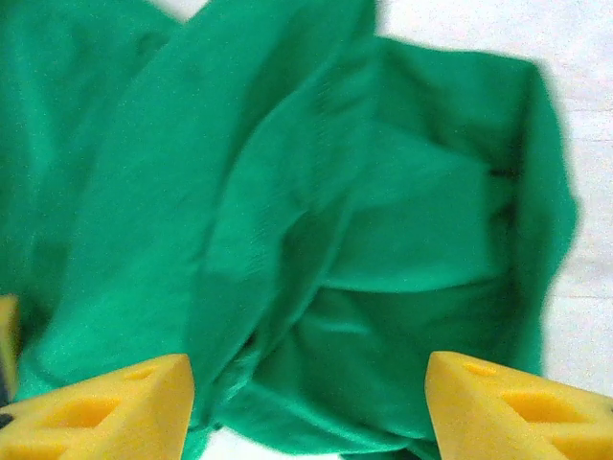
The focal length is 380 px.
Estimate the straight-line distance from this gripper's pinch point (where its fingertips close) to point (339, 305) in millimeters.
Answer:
72

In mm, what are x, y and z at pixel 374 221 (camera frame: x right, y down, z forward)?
(31, -4, 162)

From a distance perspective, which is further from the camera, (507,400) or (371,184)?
(371,184)

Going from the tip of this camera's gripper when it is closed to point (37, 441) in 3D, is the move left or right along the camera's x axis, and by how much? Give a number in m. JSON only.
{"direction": "left", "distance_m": 0.043}

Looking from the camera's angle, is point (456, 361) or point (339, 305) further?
point (339, 305)

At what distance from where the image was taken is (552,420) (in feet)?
0.22

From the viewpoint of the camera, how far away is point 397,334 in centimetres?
17.3

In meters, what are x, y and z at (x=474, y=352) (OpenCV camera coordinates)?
(0.081, 0.056, 0.175)

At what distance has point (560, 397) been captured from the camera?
0.07 m

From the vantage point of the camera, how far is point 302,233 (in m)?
0.15

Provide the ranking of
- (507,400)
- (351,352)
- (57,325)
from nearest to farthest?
(507,400), (57,325), (351,352)

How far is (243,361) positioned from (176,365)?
0.221 ft

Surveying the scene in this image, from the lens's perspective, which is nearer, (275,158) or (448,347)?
(275,158)

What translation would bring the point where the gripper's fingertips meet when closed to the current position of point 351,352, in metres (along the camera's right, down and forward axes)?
(0.020, 0.017, 0.069)

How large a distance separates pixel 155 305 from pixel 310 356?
67 millimetres

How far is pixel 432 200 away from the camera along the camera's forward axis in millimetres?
161

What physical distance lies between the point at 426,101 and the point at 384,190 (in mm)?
48

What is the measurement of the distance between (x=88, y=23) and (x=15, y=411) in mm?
196

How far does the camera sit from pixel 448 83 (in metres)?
0.17

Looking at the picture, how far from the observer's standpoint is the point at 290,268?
0.509 feet

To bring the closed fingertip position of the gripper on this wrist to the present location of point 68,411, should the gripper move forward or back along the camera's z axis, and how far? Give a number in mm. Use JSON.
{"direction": "back", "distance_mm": 24}

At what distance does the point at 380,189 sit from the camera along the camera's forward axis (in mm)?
164

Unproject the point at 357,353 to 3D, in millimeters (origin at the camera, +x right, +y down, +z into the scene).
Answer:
(24, 53, 162)

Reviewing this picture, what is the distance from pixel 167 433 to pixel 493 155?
0.532ft

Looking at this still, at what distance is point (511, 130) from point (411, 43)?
0.195 ft

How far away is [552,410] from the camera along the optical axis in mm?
68

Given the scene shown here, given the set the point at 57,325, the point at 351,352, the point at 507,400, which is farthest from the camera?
the point at 351,352
